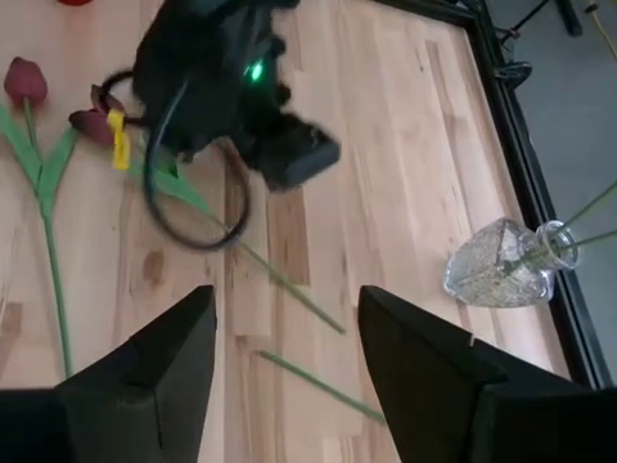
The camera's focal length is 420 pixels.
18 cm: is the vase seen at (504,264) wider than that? No.
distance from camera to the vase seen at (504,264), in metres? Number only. 0.389
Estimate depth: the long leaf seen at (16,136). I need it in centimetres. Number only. 37.4
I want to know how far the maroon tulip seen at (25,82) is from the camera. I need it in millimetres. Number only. 373
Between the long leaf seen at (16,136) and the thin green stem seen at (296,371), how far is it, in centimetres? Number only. 33.0
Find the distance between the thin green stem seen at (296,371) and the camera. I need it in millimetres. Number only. 378
